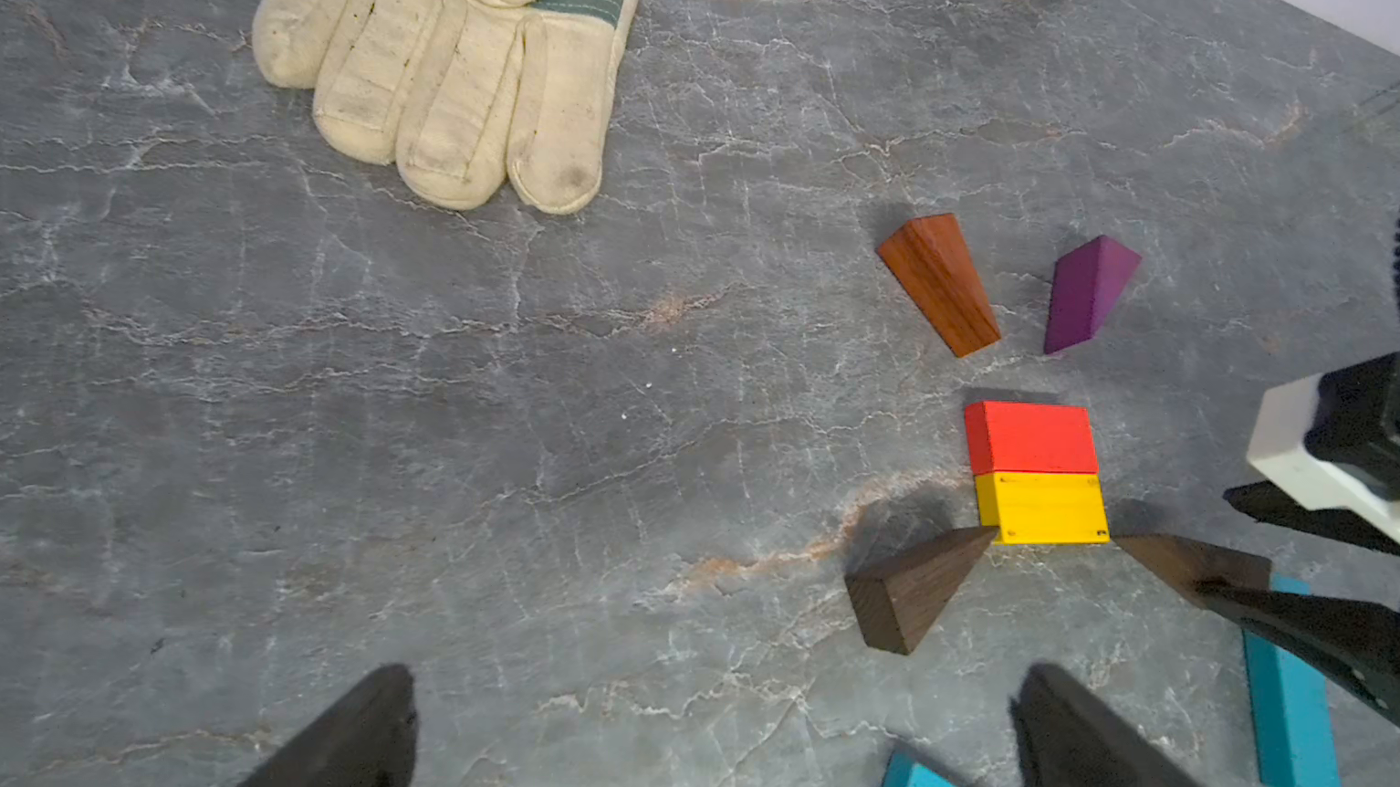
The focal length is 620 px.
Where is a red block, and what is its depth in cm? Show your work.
Location: (1020, 437)
Endpoints: (1031, 404), (1032, 472)
Apparent size = √((1032 - 1031)² + (472 - 404)²) = 68 px
True size ≈ 2.9 cm
Distance from the camera = focal length · true size / apparent size = 620 · 2.9 / 68 = 26.4 cm
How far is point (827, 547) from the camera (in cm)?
25.4
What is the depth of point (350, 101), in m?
0.23
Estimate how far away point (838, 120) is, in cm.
32.1
